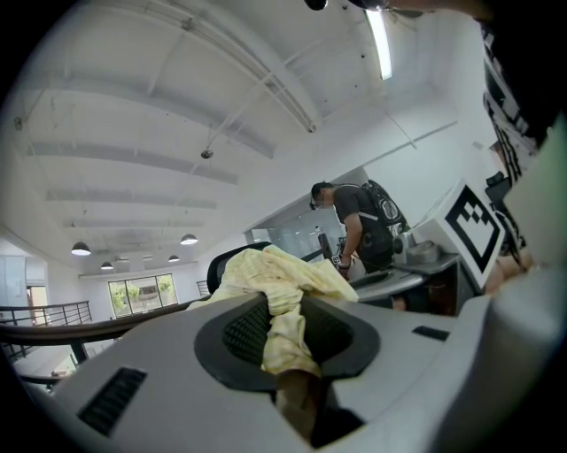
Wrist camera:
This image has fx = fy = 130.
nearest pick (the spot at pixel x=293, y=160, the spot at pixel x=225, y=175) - the spot at pixel x=293, y=160
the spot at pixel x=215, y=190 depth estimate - 3.83 m
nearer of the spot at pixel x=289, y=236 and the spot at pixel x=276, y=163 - the spot at pixel x=276, y=163
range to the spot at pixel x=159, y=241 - 4.28 m
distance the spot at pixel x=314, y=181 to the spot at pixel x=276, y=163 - 1.11 m
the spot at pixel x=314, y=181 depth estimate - 2.59 m
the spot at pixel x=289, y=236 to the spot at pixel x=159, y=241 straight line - 5.35 m
